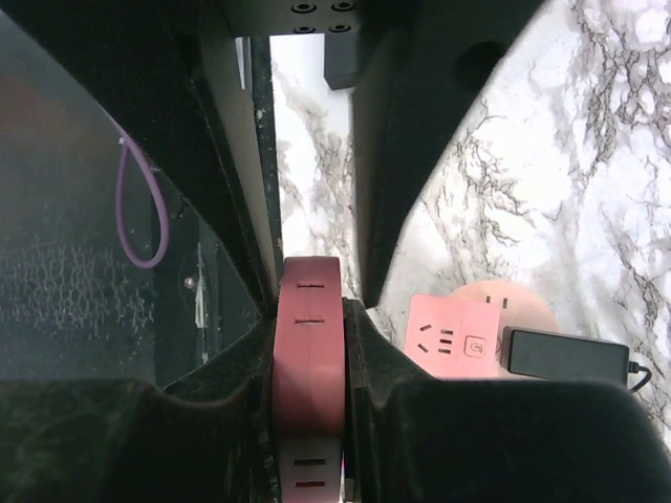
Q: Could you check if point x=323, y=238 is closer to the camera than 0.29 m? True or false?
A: false
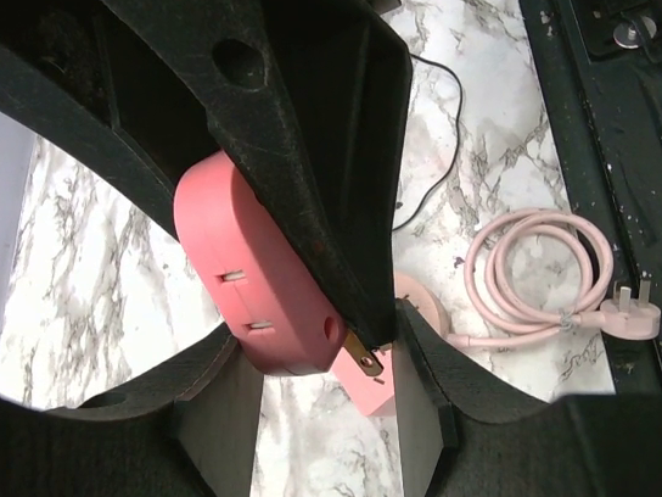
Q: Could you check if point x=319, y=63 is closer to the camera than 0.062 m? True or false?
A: false
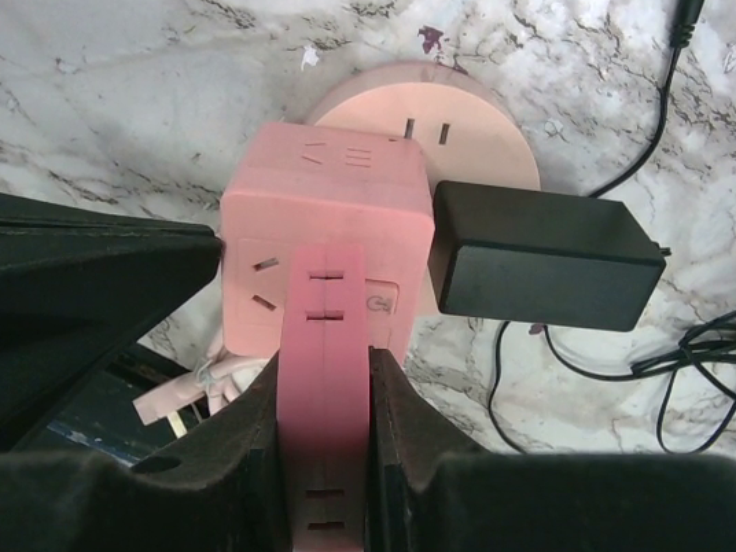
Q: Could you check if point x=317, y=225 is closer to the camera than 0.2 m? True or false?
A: true
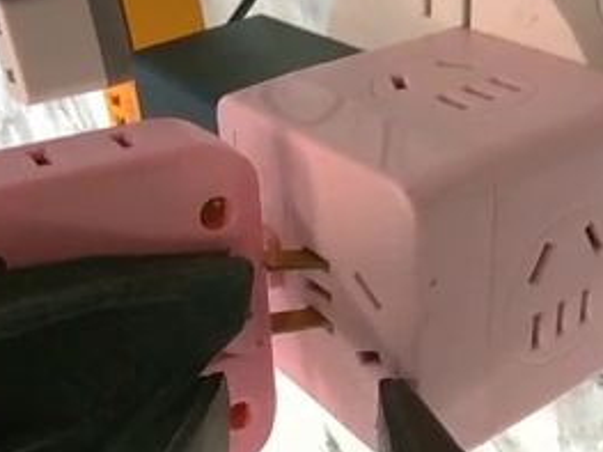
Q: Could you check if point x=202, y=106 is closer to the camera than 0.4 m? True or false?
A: true
